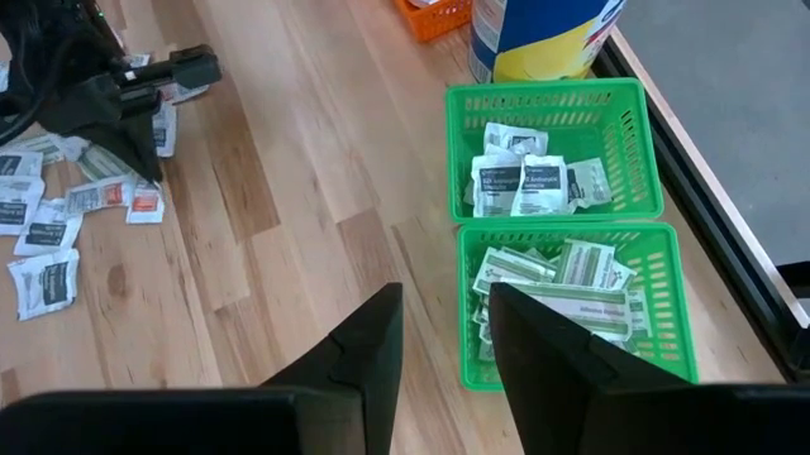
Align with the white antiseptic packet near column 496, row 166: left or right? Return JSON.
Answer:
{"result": "right"}
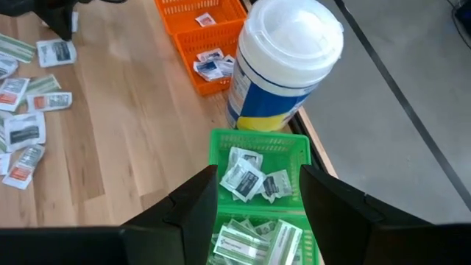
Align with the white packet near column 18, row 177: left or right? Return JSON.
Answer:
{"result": "left"}
